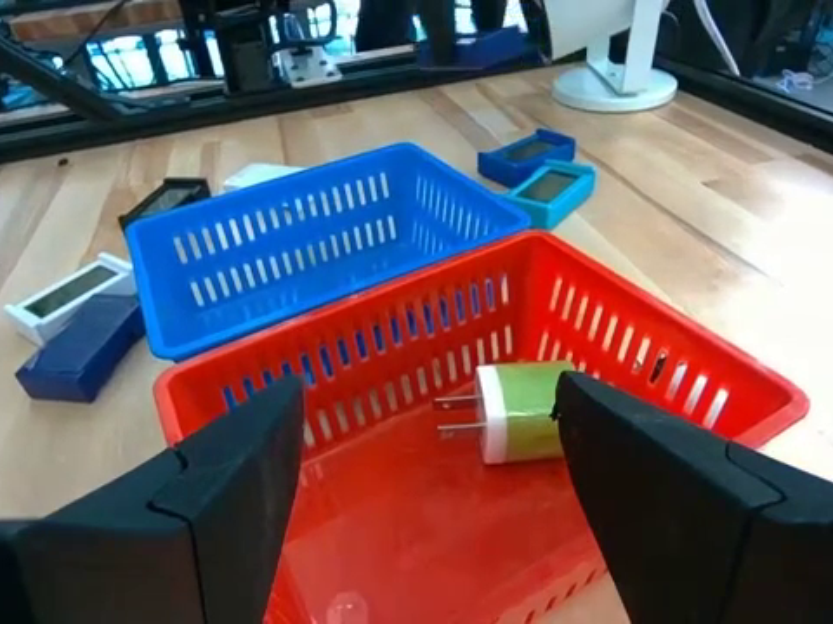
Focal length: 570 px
<question>How far must the fingertips go to be at the red basket at <653, 371> (centimeters)?</question>
<answer>Approximately 11.2 cm.</answer>
